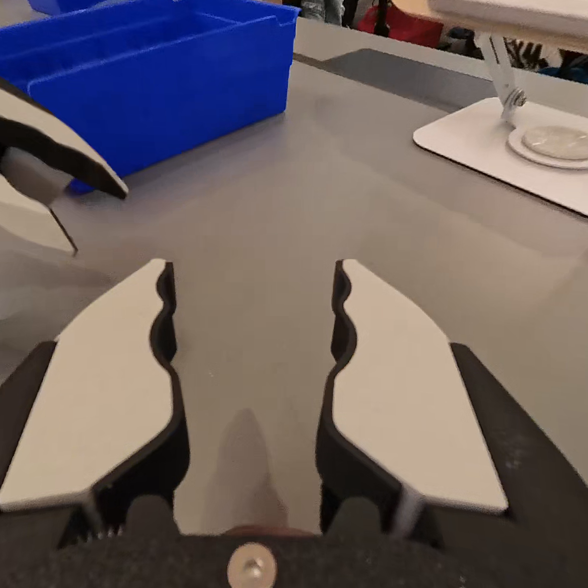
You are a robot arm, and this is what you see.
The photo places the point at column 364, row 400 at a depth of 79 millimetres.
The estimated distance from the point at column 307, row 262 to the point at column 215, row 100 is 221 millimetres.
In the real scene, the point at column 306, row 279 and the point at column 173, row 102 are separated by 225 millimetres, point to point.
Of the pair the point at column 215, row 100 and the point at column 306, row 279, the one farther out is the point at column 215, row 100.
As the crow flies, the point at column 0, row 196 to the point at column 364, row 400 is 168 millimetres.
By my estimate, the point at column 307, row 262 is 297 millimetres from the camera.
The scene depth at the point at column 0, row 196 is 156 millimetres.
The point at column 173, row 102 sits 366 millimetres from the camera.
